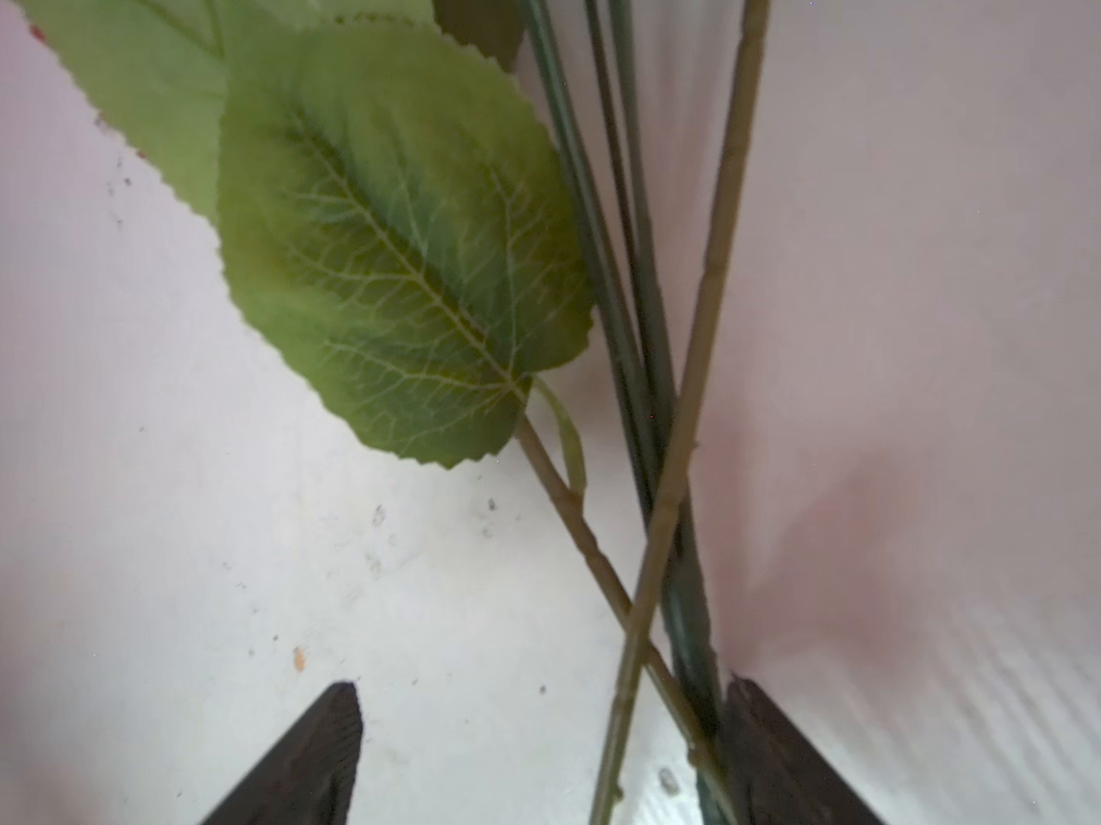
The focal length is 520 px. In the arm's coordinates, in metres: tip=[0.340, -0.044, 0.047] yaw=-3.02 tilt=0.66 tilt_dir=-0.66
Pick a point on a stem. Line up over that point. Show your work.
Stem: pixel (629, 696)
Going straight down, the gripper lands at: (608, 628)
Offset right in the picture ≈ 0.008 m
Offset up in the picture ≈ -0.012 m
Picture right, in the arm's axes = (cos(yaw), sin(yaw)) = (cos(-3.02), sin(-3.02)) = (-0.993, -0.121)
Picture up, in the arm's axes = (-sin(yaw), cos(yaw)) = (0.121, -0.993)
Move = offset right × picture right + offset up × picture up = 0.008 × (-0.993, -0.121) + (-0.012) × (0.121, -0.993) = (-0.009, 0.011) m
Goal = tip + move = (0.340, -0.044) + (-0.009, 0.011) = (0.331, -0.033) m
Distance to move = √((-0.009)² + 0.011²) = 0.014 m
Lined up before the move (within 0.02 m)? 0.014 < 0.02, so yes
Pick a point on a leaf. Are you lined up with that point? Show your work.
Leaf: pixel (402, 255)
Going straight down, the gripper lands at: (608, 628)
Offset right in the picture ≈ -0.019 m
Offset up in the picture ≈ 0.076 m
Picture right, in the arm's axes = (cos(yaw), sin(yaw)) = (cos(-3.02), sin(-3.02)) = (-0.993, -0.121)
Picture up, in the arm's axes = (-sin(yaw), cos(yaw)) = (0.121, -0.993)
Move = offset right × picture right + offset up × picture up = -0.019 × (-0.993, -0.121) + 0.076 × (0.121, -0.993) = (0.028, -0.073) m
Goal = tip + move = (0.340, -0.044) + (0.028, -0.073) = (0.368, -0.117) m
Distance to move = √(0.028² + (-0.073)²) = 0.078 m
Lined up (within 0.02 m)? 0.078 ≥ 0.02, so no
